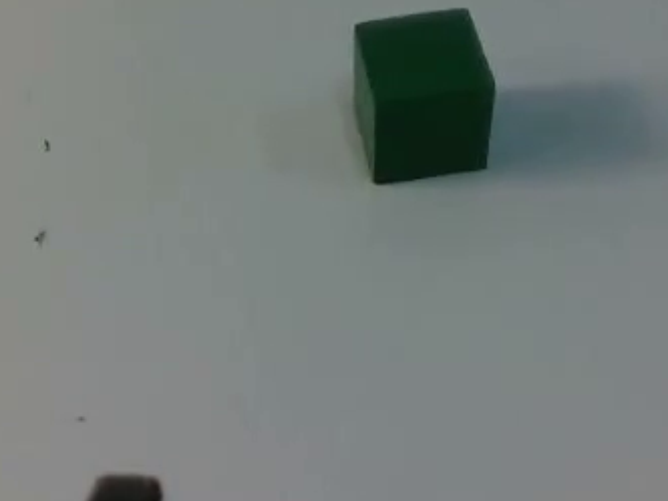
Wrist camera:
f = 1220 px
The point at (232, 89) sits 22.4 in from the camera.
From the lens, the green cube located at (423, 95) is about 19.4 in away.
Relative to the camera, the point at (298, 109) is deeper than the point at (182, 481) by 4.8 in.
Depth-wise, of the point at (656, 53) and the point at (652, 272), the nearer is the point at (652, 272).
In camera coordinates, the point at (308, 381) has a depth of 18.3 in.
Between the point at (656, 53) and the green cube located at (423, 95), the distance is 5.5 in.
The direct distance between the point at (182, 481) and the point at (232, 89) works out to 8.1 in.
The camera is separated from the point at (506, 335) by 18.8 in.
